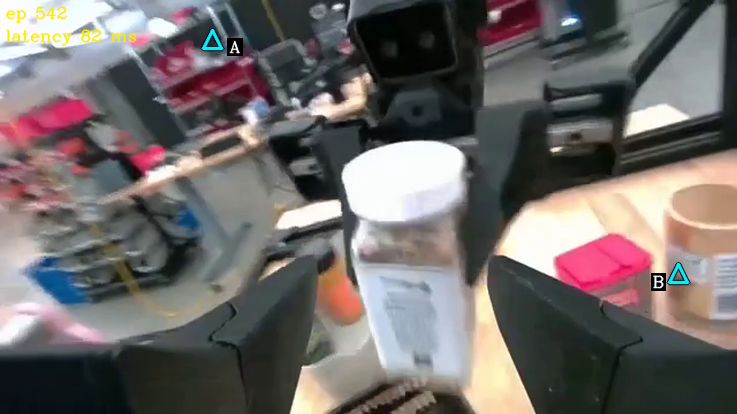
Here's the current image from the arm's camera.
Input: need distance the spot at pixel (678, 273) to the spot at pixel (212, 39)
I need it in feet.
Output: Roughly 15.9 feet.
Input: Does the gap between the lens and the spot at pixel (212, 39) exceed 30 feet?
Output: No.
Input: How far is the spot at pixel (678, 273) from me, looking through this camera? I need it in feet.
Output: Roughly 1.0 feet.
